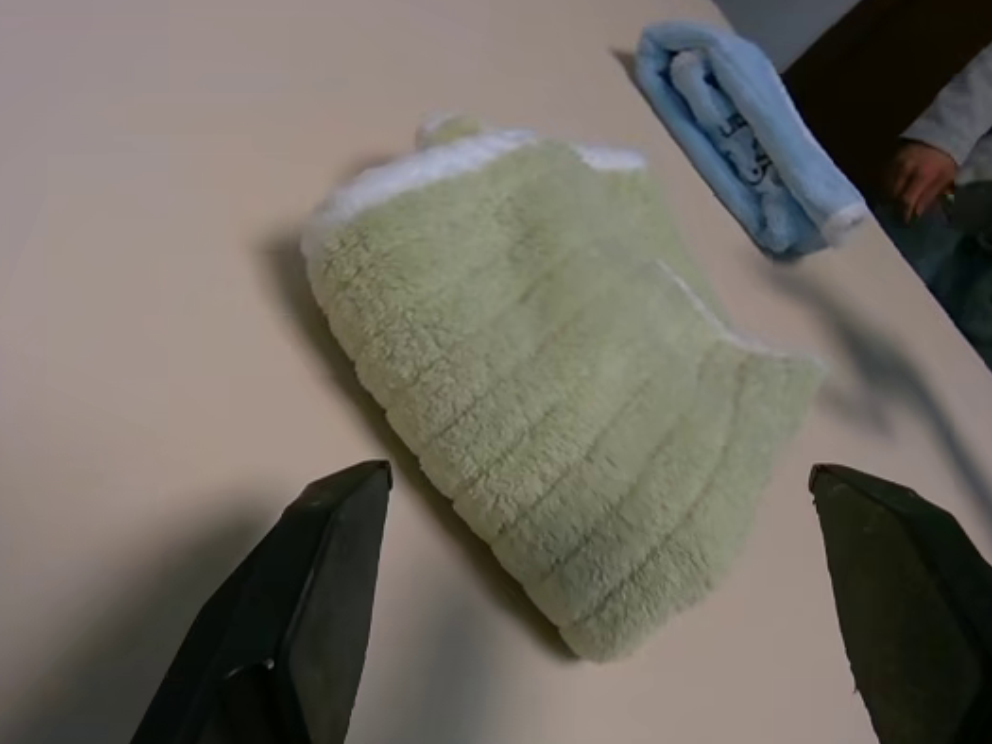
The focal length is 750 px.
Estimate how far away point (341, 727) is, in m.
0.100
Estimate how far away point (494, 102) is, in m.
0.305
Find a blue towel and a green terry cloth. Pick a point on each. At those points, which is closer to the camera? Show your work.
Blue towel: pixel (709, 84), depth ≈ 43.0 cm
Green terry cloth: pixel (490, 369), depth ≈ 17.0 cm
Depths: 17.0 < 43.0
Closer to the camera: green terry cloth
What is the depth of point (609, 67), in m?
0.429
